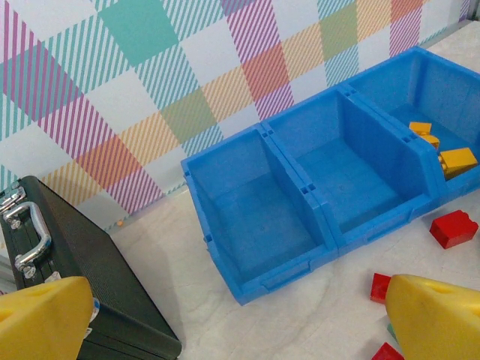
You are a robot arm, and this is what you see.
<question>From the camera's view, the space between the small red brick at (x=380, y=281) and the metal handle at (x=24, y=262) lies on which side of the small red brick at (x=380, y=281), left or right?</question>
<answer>Left</answer>
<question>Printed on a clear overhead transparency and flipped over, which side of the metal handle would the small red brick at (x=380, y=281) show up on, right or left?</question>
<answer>Left</answer>
